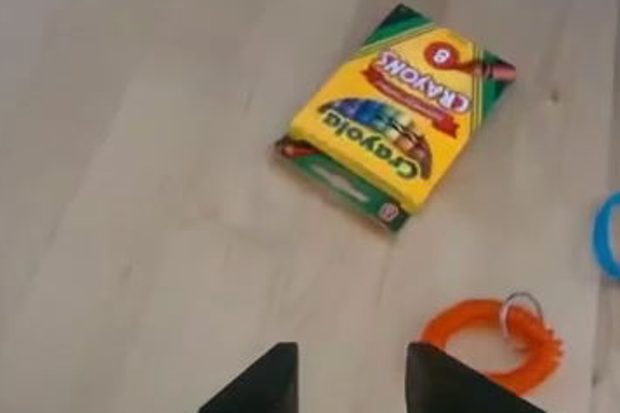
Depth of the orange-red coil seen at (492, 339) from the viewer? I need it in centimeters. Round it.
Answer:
Roughly 24 centimeters
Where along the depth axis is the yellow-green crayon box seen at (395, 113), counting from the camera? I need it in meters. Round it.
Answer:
Roughly 0.26 meters
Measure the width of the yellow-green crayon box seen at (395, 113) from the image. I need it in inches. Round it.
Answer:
Roughly 3 inches
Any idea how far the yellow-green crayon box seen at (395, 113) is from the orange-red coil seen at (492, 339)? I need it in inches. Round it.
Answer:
Roughly 4 inches
